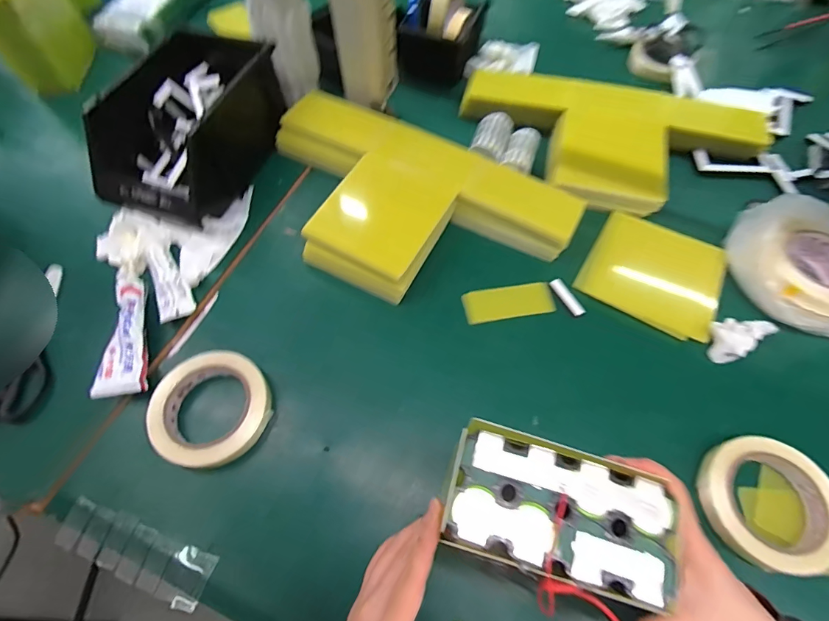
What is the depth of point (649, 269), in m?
0.505
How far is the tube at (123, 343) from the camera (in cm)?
46.2
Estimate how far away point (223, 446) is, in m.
0.410
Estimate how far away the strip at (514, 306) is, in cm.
50.2
